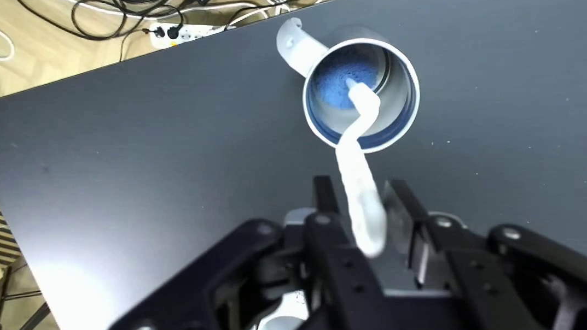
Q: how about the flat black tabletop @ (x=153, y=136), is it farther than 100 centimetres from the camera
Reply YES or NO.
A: NO.
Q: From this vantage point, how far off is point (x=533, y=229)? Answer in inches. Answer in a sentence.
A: From where the picture was taken, point (x=533, y=229) is about 21.8 inches away.
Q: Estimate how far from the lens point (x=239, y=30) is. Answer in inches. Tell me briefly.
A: The camera sees point (x=239, y=30) at a depth of 20.1 inches.
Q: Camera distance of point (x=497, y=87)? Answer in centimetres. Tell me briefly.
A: The camera sees point (x=497, y=87) at a depth of 49.9 centimetres.
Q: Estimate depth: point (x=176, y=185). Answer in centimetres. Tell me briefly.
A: The distance from the camera to point (x=176, y=185) is 59.4 centimetres.
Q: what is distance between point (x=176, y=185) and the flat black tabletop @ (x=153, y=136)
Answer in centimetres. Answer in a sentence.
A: In the real scene, point (x=176, y=185) and the flat black tabletop @ (x=153, y=136) are separated by 7.9 centimetres, point to point.
